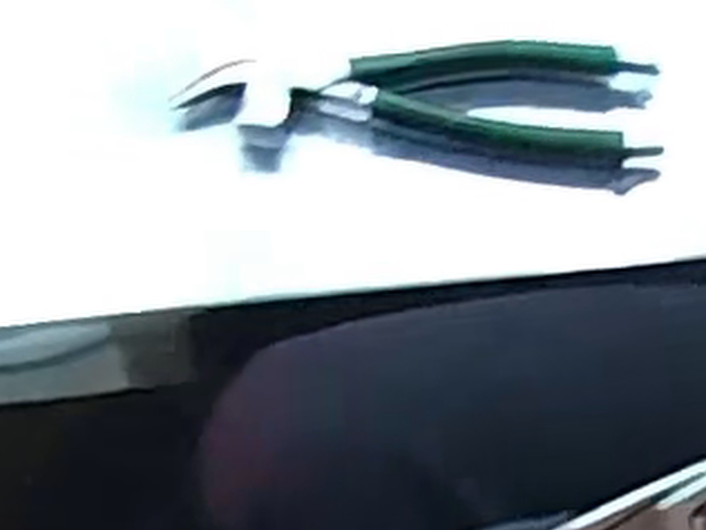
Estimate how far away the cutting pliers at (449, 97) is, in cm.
51.3
